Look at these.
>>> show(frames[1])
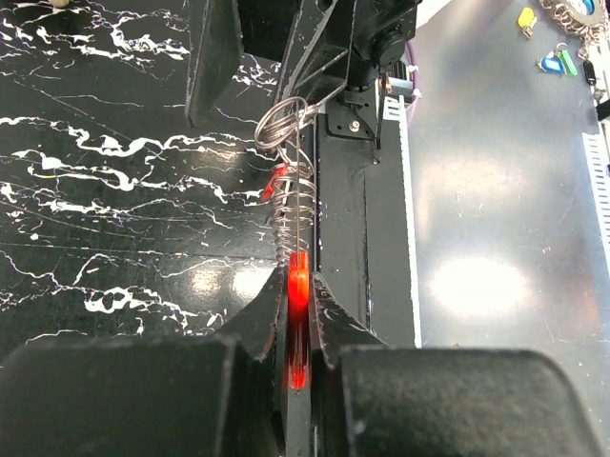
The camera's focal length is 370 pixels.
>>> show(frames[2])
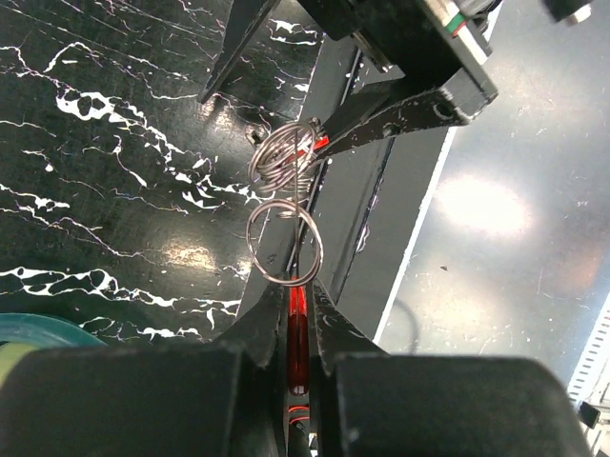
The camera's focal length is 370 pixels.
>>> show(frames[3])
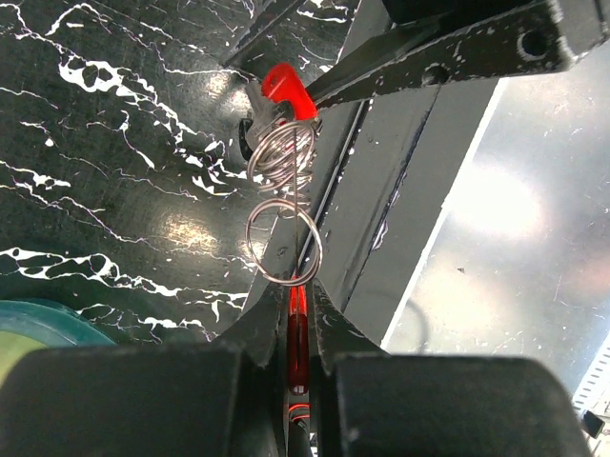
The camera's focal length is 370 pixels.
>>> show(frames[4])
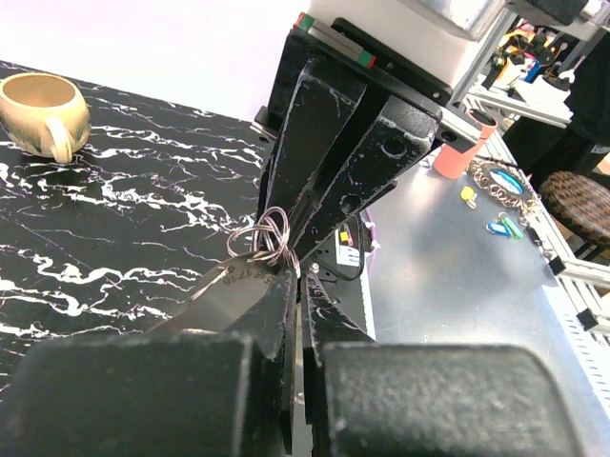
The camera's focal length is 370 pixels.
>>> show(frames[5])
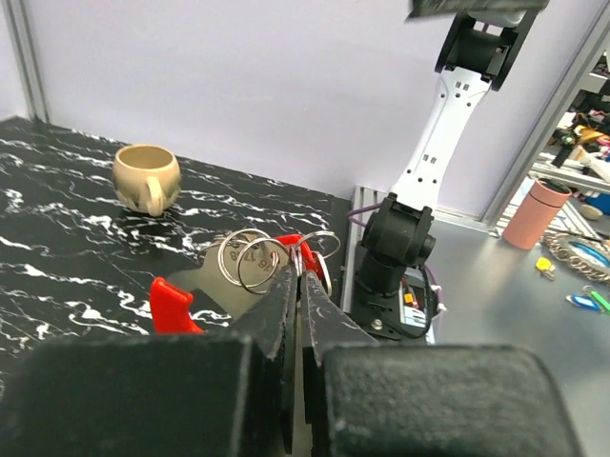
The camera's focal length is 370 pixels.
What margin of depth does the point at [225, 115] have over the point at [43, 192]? About 169 mm.
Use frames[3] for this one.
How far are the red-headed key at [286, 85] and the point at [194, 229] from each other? That's roughly 212 mm.
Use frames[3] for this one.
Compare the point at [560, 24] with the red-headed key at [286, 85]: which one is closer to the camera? The point at [560, 24] is closer to the camera.
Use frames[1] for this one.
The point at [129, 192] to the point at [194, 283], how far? Around 122 mm, point to point.
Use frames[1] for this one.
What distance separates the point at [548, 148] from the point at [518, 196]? Roughly 118 mm.
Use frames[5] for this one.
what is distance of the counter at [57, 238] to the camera Its depth is about 521 mm.
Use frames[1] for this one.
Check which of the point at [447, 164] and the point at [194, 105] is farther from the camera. That's the point at [447, 164].
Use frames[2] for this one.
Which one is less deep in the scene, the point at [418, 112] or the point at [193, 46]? The point at [418, 112] is nearer the lens.
